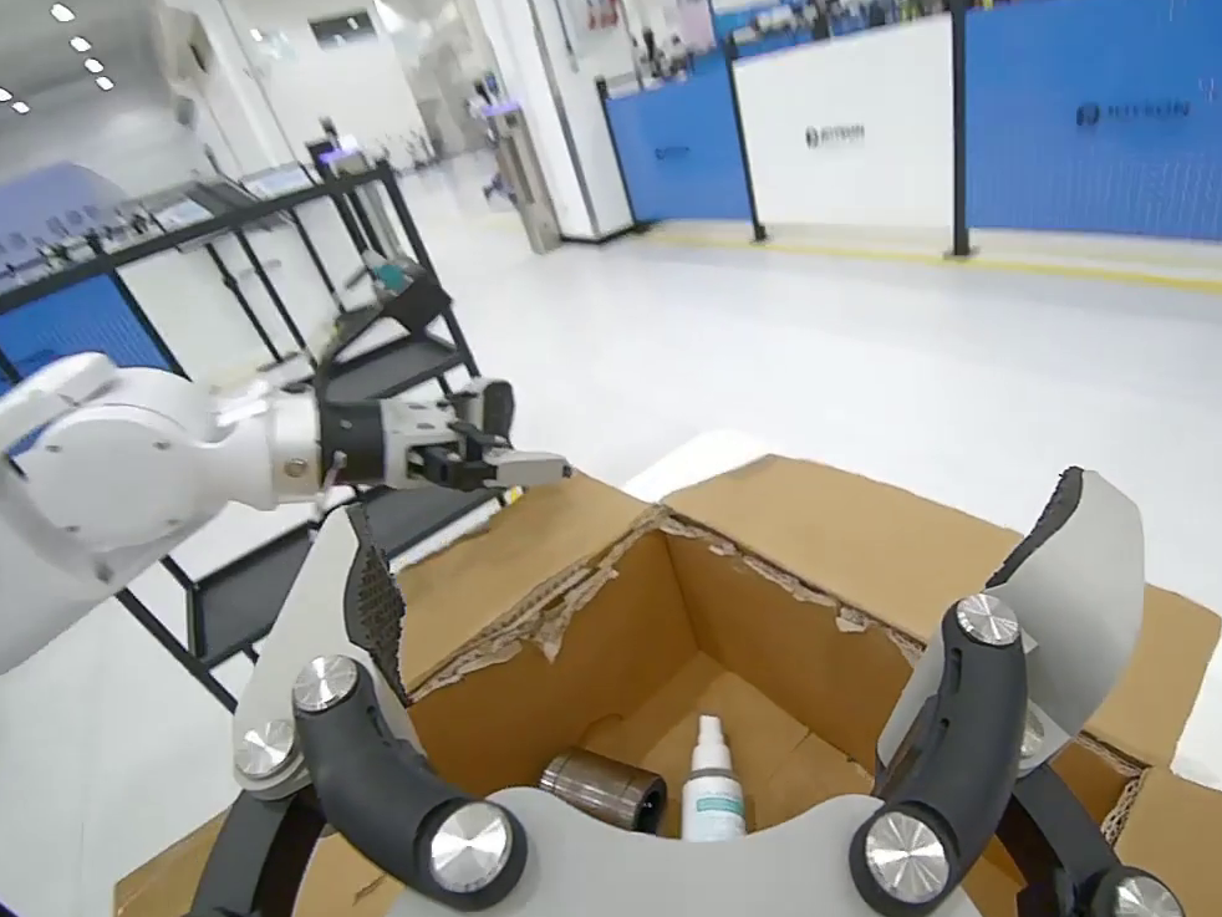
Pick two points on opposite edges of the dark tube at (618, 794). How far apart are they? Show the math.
Real size ≈ 8.2 cm
Edge pixels: (543, 770), (665, 809)
Size in pixels = √((665 − 543)² + (809 − 770)²) = 128 px
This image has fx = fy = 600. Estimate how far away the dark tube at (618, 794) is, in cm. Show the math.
Distance from the camera = focal length × real size / size in pixels = 600 × 8.2 / 128 = 38.4 cm
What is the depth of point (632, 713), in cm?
44.7
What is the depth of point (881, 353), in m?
2.313
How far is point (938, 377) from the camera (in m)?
2.076
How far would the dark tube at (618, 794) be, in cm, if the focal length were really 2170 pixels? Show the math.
Distance from the camera = focal length × real size / size in pixels = 2170 × 8.2 / 128 = 139.0 cm
